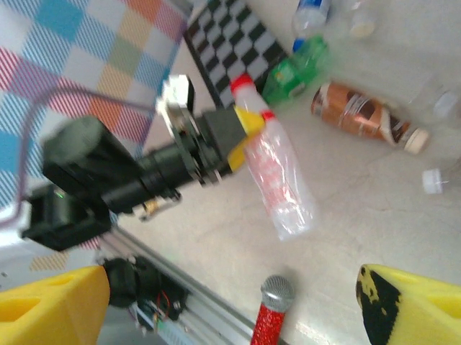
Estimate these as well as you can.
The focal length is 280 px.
[request] From the camera's view, which of left or right makes the statement 'the red glittery microphone lies to the ___ of the brown-labelled bottle at 360,115' untrue?
[reply] Right
[request] If you rotated this photo by 180 degrees, would the red glittery microphone be the lower of the two, compared with the brown-labelled bottle at 360,115?
[reply] No
[request] Nudging the red glittery microphone sideways with fingers on its right side in the camera's view: away from the gripper or toward the gripper?
[reply] Toward the gripper
[request] Trimming the image from the bottom edge upward, which of the red glittery microphone or the brown-labelled bottle at 360,115 stays visible longer?
[reply] The brown-labelled bottle
